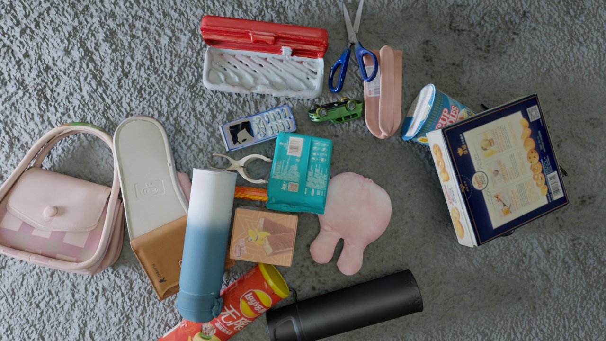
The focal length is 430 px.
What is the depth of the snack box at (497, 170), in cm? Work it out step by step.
Edges: (475, 114), (511, 232)
Physical size across the view ≈ 18.5 cm
Size in pixels = √((511 - 475)² + (232 - 114)²) = 123 px
Distance = focal length × physical size / size in pixels = 430 × 18.5 / 123 = 64.7 cm
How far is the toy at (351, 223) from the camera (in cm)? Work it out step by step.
Edges: (370, 178), (339, 271)
Physical size across the view ≈ 15.8 cm
Size in pixels = √((370 - 339)² + (271 - 178)²) = 98 px
Distance = focal length × physical size / size in pixels = 430 × 15.8 / 98 = 69.3 cm
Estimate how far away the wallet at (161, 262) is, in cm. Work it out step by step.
Edges: (147, 232), (177, 292)
Physical size across the view ≈ 10.5 cm
Size in pixels = √((177 - 147)² + (292 - 232)²) = 67 px
Distance = focal length × physical size / size in pixels = 430 × 10.5 / 67 = 67.4 cm
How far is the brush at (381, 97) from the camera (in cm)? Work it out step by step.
Edges: (384, 45), (382, 139)
Physical size across the view ≈ 15.3 cm
Size in pixels = √((384 - 382)² + (139 - 45)²) = 94 px
Distance = focal length × physical size / size in pixels = 430 × 15.3 / 94 = 70.0 cm
